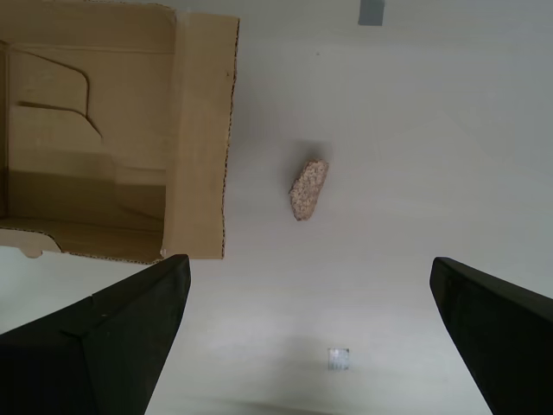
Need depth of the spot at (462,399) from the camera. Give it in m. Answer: Approximately 0.382 metres
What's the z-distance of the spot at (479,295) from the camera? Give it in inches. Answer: Approximately 3.3 inches
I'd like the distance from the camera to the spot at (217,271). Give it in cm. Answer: Approximately 38.2 centimetres
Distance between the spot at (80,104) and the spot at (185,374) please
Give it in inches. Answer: Approximately 13.1 inches
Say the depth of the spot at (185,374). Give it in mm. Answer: Approximately 399 millimetres
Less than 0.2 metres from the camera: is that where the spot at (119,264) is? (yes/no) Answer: No
